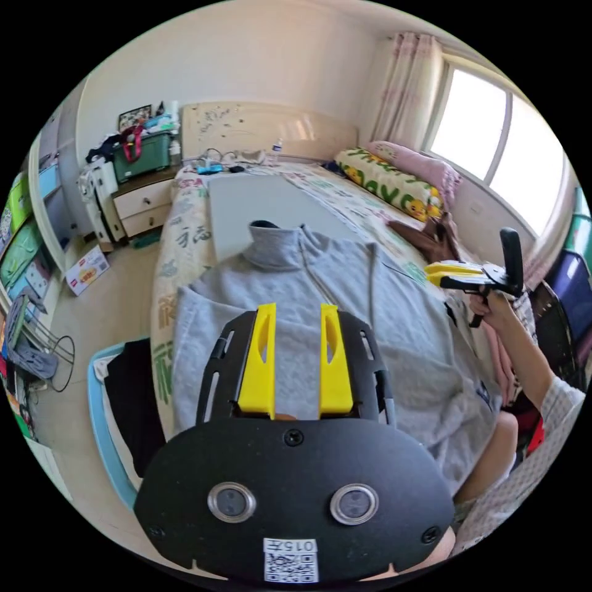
the spot at x=185, y=380 observed depth = 22 cm
front-most of the spot at x=230, y=179, the spot at x=427, y=263 = The spot at x=427, y=263
camera range to the spot at x=331, y=204 = 74 cm
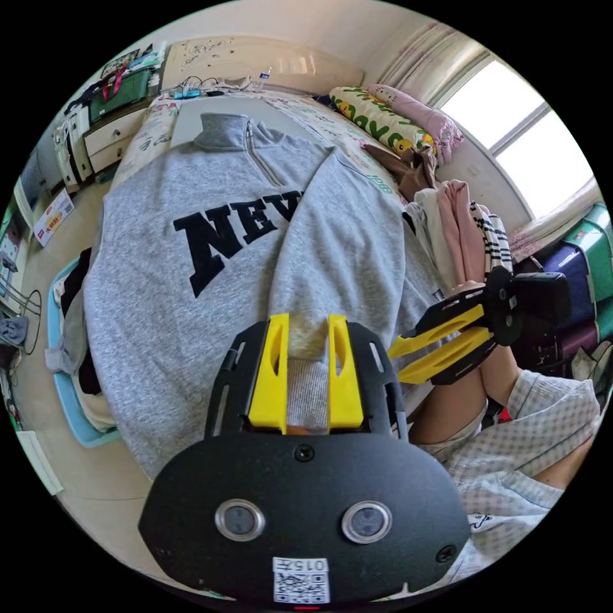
the spot at x=192, y=294 observed depth = 17 cm
front-most of the spot at x=256, y=289, the spot at x=209, y=165 = The spot at x=256, y=289
camera range to the spot at x=219, y=227 = 21 cm
